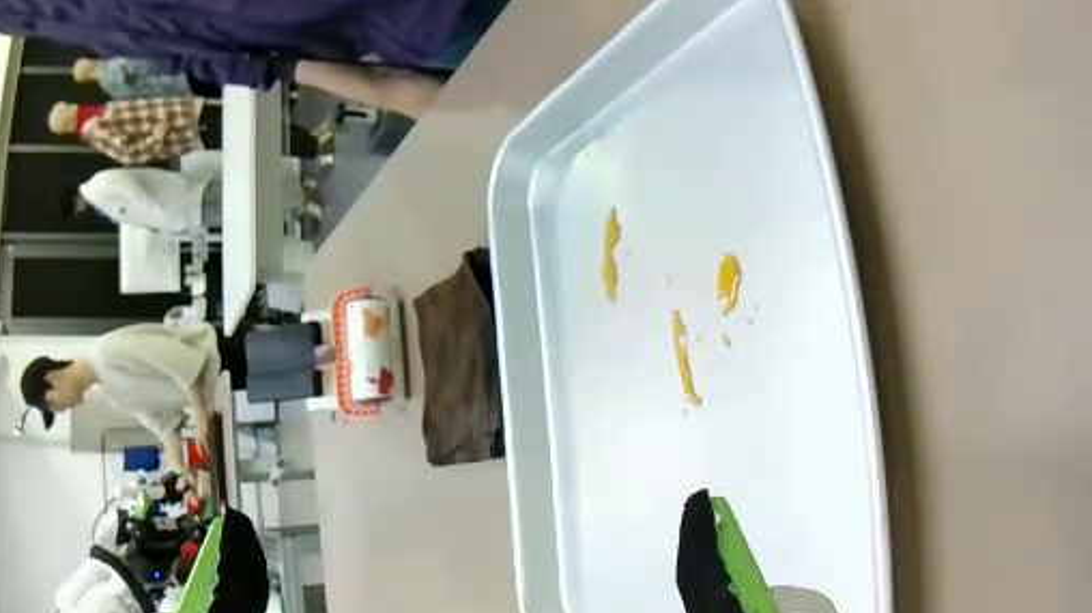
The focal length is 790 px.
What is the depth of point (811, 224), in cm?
31.4
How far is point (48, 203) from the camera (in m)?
5.743
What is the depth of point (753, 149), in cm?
34.9
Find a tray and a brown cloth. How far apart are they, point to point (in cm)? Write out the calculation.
Tray: at (688, 132), depth ≈ 39.5 cm
Brown cloth: at (465, 424), depth ≈ 63.4 cm
Difference across the image ≈ 22.2 cm
Depth difference = 63.4 - 39.5 = 23.9 cm
Total distance = sqrt(difference across the image^2 + depth difference^2) = sqrt(22.2^2 + 23.9^2) = 32.6 cm
